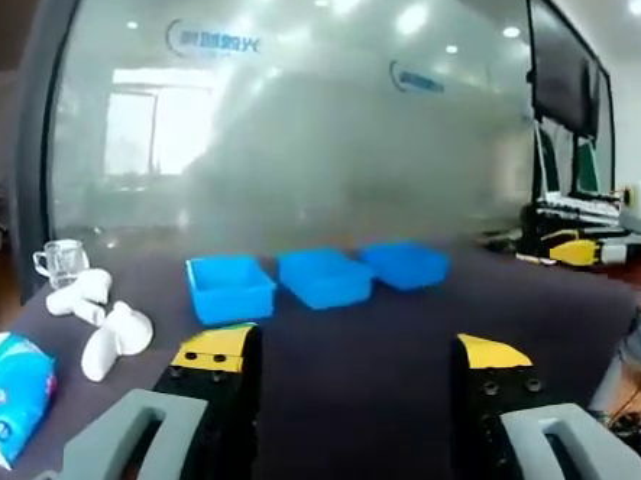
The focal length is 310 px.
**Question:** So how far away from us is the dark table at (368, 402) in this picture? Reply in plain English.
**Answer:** I'd estimate 25.8 cm.

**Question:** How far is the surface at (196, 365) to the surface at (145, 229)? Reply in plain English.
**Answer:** Estimated: 66.1 cm.

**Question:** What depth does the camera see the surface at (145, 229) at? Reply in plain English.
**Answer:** The camera is 63.2 cm from the surface at (145, 229).

